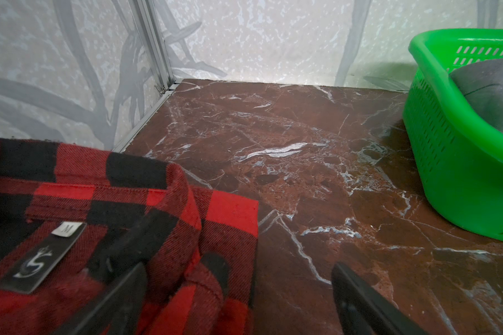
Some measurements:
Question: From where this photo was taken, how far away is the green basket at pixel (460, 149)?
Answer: 15.0 cm

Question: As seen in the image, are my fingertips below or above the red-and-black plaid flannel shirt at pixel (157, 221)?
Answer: below

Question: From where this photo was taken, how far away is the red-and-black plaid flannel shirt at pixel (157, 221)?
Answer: 9.7 cm

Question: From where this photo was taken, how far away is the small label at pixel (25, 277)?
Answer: 9.1 cm

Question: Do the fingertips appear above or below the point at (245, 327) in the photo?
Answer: above

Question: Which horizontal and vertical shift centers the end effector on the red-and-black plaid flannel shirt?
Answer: left 4.1 cm; up 2.1 cm

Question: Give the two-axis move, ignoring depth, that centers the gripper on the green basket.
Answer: right 17.9 cm; up 3.2 cm

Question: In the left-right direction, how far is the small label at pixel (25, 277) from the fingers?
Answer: left 10.3 cm

